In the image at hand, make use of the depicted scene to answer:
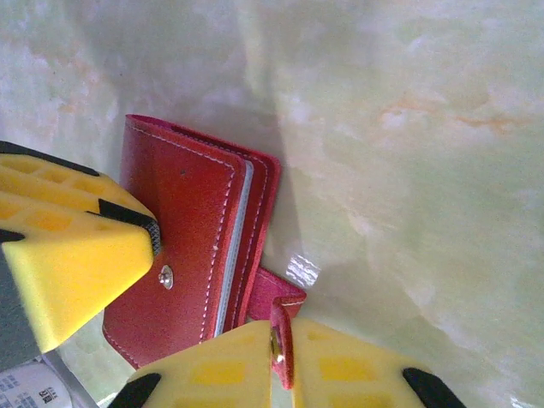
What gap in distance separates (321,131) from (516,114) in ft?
0.17

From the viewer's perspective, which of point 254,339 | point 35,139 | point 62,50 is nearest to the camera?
point 254,339

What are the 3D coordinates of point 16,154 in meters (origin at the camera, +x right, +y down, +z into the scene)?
(-0.095, -0.018, 0.124)

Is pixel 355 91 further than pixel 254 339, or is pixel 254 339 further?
pixel 355 91

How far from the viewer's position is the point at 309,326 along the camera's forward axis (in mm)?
84

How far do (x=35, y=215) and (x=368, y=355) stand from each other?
0.10m

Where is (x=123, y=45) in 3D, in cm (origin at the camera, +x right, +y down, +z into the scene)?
(-7.1, -7.6, 16.0)

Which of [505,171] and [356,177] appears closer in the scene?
[505,171]

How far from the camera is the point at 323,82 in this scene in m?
0.10

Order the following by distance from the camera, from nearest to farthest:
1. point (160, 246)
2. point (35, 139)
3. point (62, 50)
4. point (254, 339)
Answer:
point (254, 339), point (160, 246), point (62, 50), point (35, 139)

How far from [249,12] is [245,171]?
0.201 ft

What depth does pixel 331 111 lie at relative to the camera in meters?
0.10

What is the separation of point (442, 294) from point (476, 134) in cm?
4.4

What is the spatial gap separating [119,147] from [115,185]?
4.6 cm

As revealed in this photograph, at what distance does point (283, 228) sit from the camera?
0.12 m

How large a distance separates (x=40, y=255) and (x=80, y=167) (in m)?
0.06

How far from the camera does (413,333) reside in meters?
0.10

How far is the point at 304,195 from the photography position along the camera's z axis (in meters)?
0.11

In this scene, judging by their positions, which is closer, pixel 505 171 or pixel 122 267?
pixel 505 171

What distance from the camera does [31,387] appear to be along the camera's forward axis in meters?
0.23

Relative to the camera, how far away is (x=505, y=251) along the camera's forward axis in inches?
3.26

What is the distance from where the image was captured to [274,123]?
0.12 metres

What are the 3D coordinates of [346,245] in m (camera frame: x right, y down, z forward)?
(0.024, 0.013, 0.107)
